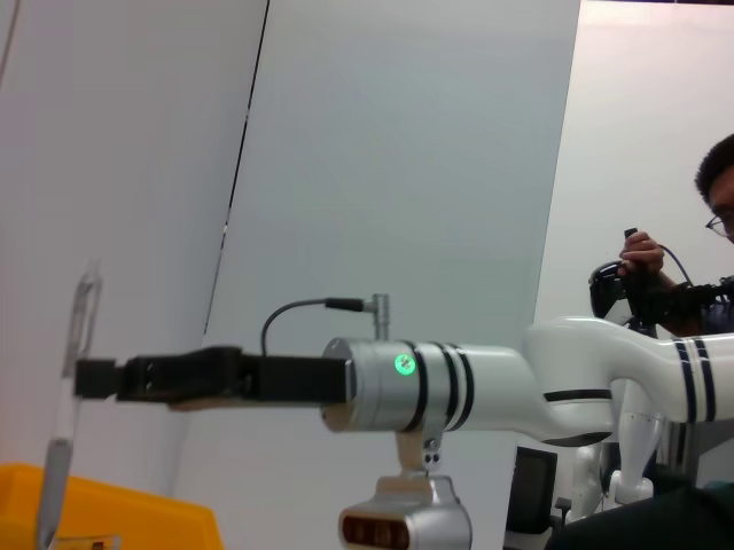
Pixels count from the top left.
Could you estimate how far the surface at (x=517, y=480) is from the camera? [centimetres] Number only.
261.3
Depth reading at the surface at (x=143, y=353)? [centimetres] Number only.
76.5
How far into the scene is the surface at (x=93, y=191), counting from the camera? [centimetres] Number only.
64.3
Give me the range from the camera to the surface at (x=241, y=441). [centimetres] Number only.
85.9
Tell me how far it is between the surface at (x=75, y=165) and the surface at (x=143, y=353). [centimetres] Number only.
23.6
